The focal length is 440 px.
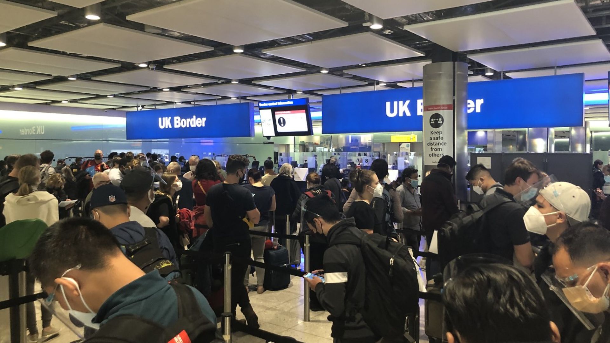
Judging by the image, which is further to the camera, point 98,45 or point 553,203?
point 98,45

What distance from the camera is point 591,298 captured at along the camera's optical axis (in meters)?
1.50

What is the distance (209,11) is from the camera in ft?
15.5

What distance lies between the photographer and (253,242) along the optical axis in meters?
5.79

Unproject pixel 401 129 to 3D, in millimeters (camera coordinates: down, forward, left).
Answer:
(-765, 8086, -1771)

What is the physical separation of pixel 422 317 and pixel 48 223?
13.3 feet

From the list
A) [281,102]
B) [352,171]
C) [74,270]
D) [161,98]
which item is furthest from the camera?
[161,98]

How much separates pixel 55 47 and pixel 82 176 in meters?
2.15

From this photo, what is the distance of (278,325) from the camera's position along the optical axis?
462cm

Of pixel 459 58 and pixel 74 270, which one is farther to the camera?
pixel 459 58

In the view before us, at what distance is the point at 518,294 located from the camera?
103 centimetres

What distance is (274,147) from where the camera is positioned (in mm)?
22891

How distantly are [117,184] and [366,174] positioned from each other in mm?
2781

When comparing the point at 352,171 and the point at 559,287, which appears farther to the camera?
the point at 352,171

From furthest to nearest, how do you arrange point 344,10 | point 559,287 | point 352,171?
1. point 352,171
2. point 344,10
3. point 559,287

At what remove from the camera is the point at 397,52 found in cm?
670

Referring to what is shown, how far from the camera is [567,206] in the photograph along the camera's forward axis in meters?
2.29

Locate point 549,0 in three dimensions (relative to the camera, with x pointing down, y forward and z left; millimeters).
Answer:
(-1722, 4445, -2458)

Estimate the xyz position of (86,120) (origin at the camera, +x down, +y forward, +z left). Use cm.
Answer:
(-186, 1620, 801)

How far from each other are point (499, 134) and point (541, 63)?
12.0ft

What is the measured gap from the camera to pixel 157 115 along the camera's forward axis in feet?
39.5

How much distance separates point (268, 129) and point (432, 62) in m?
4.40

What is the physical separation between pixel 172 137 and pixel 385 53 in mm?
6954
